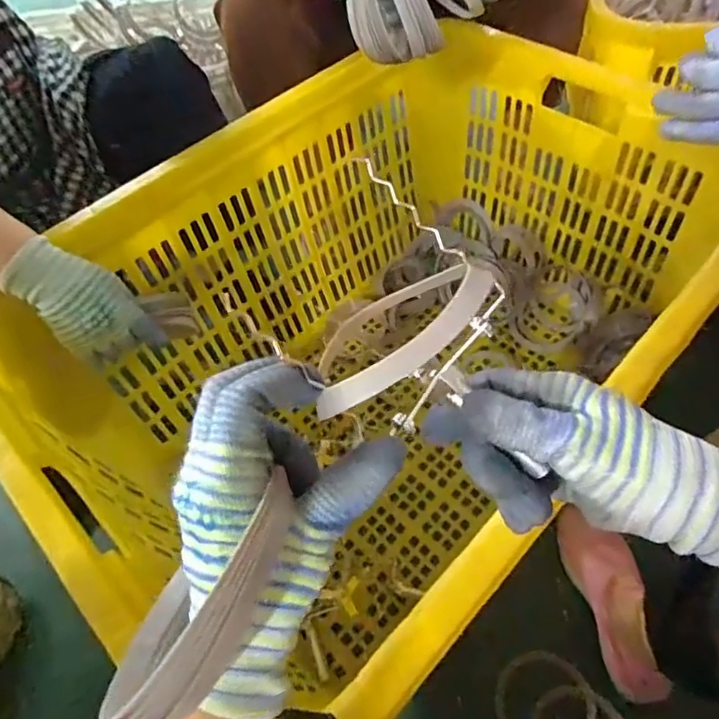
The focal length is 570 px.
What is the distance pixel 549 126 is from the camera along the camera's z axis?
0.830 m

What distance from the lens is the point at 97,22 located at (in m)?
1.255

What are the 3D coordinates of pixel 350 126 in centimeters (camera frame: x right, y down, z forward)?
(-1.2, -35.8, 85.8)

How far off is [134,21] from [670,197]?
3.461 feet

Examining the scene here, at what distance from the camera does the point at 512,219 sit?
998mm

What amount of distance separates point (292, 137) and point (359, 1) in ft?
0.791

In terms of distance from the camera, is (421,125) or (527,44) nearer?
(527,44)

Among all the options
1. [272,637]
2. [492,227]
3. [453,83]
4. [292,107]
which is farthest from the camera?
[492,227]

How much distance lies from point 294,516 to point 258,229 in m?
0.657

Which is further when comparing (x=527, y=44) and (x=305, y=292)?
(x=305, y=292)

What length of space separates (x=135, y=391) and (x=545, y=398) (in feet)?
2.217

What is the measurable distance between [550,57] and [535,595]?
2.471 feet

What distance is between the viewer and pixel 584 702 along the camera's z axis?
0.668 meters

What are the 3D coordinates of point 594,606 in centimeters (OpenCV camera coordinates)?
(29.4, 30.6, 69.9)

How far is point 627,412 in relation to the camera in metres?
0.261

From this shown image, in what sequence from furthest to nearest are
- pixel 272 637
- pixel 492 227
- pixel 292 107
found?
pixel 492 227
pixel 292 107
pixel 272 637

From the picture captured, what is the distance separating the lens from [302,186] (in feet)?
2.786

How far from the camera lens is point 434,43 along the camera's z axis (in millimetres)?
587

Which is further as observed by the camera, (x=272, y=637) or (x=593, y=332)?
(x=593, y=332)

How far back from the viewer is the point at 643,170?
0.763 meters

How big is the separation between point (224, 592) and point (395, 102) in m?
0.863

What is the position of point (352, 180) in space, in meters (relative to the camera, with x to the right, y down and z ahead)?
(-0.011, -0.294, 0.919)

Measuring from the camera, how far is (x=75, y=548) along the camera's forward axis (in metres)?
0.435
